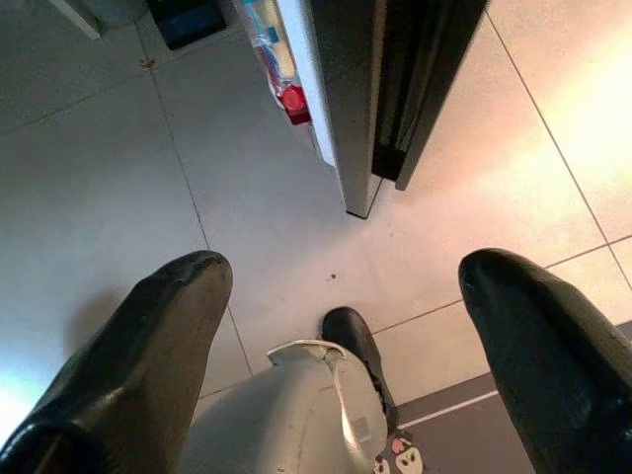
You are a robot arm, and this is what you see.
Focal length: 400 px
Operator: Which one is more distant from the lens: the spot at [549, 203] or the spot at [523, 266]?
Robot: the spot at [549, 203]
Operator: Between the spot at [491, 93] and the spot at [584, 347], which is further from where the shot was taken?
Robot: the spot at [491, 93]
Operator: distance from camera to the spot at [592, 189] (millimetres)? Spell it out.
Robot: six hundred sixteen millimetres
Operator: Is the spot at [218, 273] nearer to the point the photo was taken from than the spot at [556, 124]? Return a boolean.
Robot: true
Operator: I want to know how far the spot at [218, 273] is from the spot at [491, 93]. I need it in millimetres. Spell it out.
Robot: six hundred seventy millimetres
